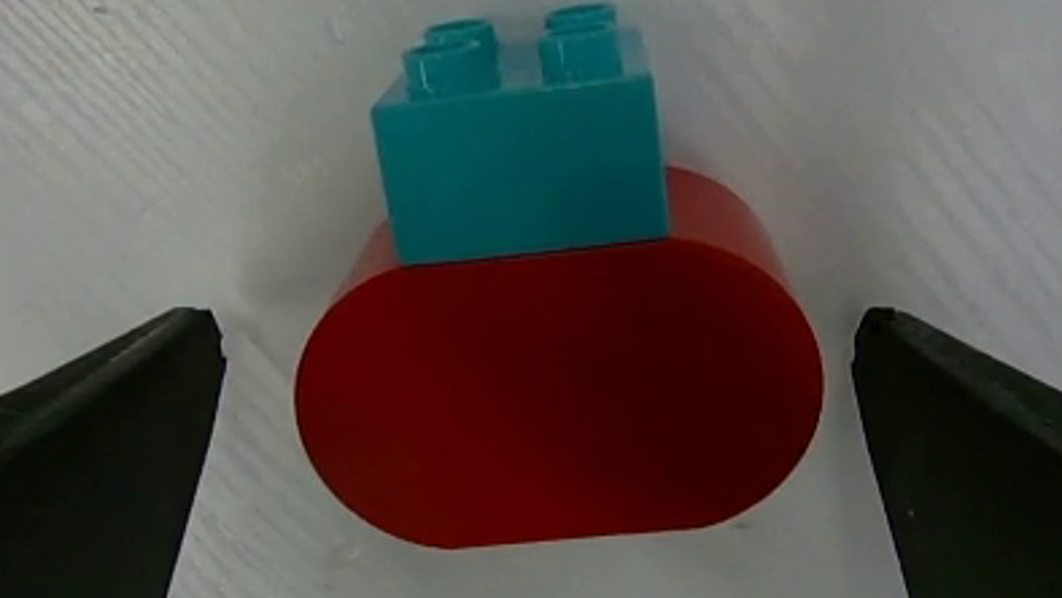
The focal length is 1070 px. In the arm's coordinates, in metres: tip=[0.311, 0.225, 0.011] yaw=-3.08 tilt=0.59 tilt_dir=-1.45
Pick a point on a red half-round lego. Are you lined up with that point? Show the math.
Red half-round lego: pixel (626, 389)
Going straight down, the gripper lands at: (530, 332)
Offset right in the picture ~ 0.012 m
Offset up in the picture ~ 0.004 m
Picture right, in the arm's axes = (cos(yaw), sin(yaw)) = (cos(-3.08), sin(-3.08)) = (-0.998, -0.062)
Picture up, in the arm's axes = (-sin(yaw), cos(yaw)) = (0.062, -0.998)
Move = offset right * picture right + offset up * picture up = 0.012 * (-0.998, -0.062) + 0.004 * (0.062, -0.998) = (-0.012, -0.005) m
Target = tip + move = (0.311, 0.225) + (-0.012, -0.005) = (0.299, 0.220) m
Length of the move = sqrt((-0.012)**2 + (-0.005)**2) = 0.013 m
Lined up (within 0.02 m)? 0.013 < 0.02, so yes
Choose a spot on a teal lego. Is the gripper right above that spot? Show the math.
Teal lego: pixel (518, 146)
Going straight down, the gripper lands at: (530, 332)
Offset right in the picture ~ 0.000 m
Offset up in the picture ~ 0.033 m
Picture right, in the arm's axes = (cos(yaw), sin(yaw)) = (cos(-3.08), sin(-3.08)) = (-0.998, -0.062)
Picture up, in the arm's axes = (-sin(yaw), cos(yaw)) = (0.062, -0.998)
Move = offset right * picture right + offset up * picture up = 0.000 * (-0.998, -0.062) + 0.033 * (0.062, -0.998) = (0.002, -0.033) m
Target = tip + move = (0.311, 0.225) + (0.002, -0.033) = (0.313, 0.192) m
Length of the move = sqrt(0.002**2 + (-0.033)**2) = 0.033 m
Lined up (within 0.02 m)? 0.033 >= 0.02, so no
